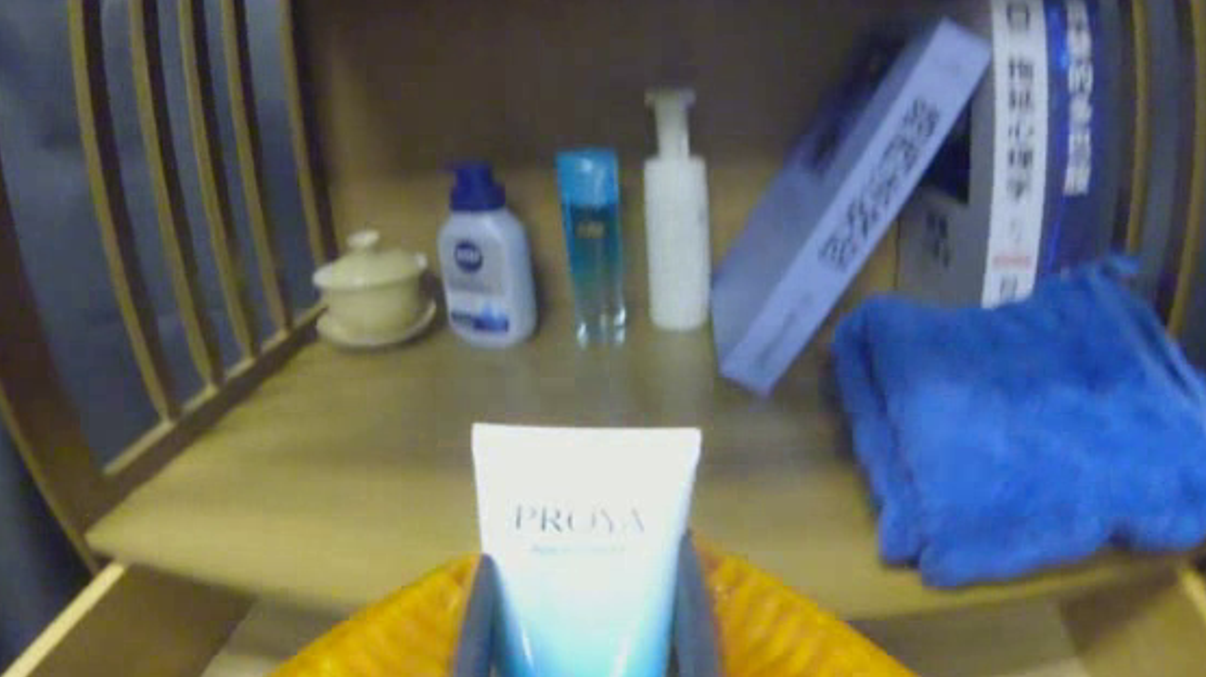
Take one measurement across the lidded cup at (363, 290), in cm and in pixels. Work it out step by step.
Actual span ≈ 7.9 cm
Edges: (320, 293), (430, 287)
Apparent span = sqrt((430 - 320)^2 + (293 - 287)^2) = 110 px
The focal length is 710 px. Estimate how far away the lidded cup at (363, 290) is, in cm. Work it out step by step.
Depth = focal length * actual span / apparent span = 710 * 7.9 / 110 = 51.0 cm
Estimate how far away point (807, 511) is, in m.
0.287
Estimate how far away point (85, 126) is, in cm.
29.4
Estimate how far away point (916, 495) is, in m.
0.232
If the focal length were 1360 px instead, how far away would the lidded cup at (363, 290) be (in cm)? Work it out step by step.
Depth = focal length * actual span / apparent span = 1360 * 7.9 / 110 = 97.7 cm
